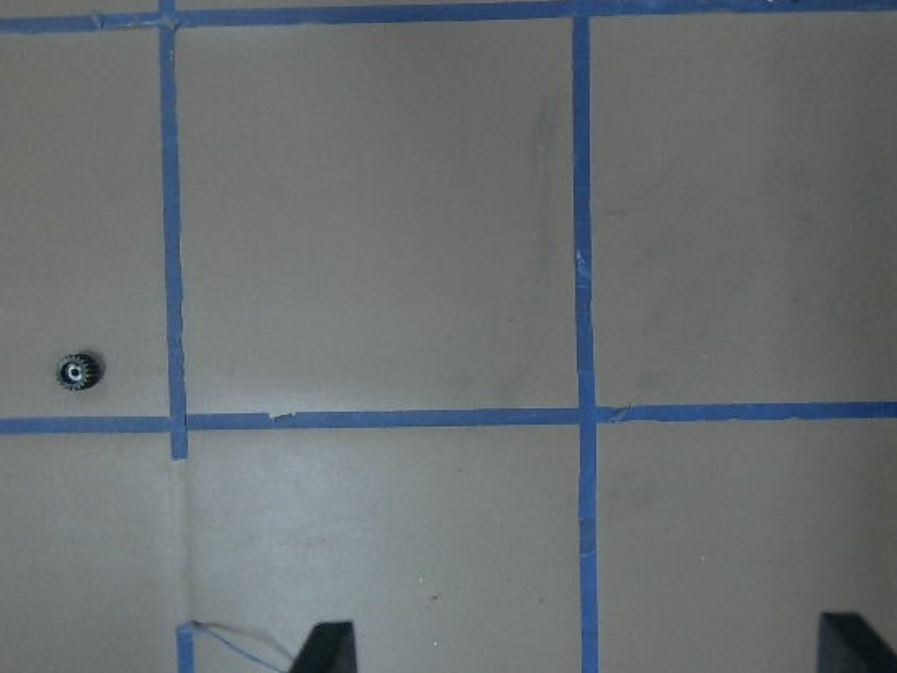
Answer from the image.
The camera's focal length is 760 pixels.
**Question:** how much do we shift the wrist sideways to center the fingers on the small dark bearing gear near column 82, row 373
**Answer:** Looks like 27.5cm to the left.

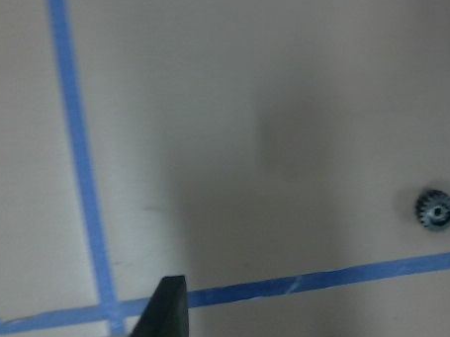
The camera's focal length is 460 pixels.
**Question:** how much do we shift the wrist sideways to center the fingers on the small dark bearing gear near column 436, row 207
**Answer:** Looks like 6.9cm to the right.

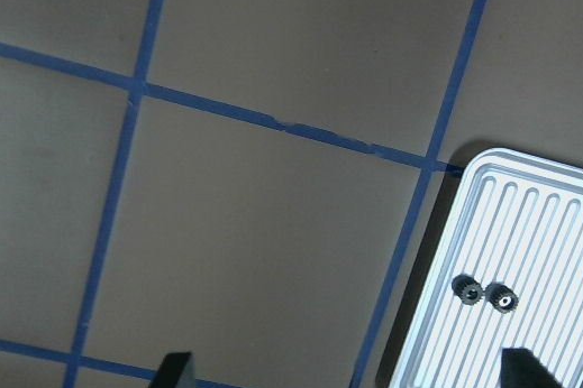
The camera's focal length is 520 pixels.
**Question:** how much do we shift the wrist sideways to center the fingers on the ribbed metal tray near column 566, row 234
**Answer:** Looks like 21.3cm to the right.

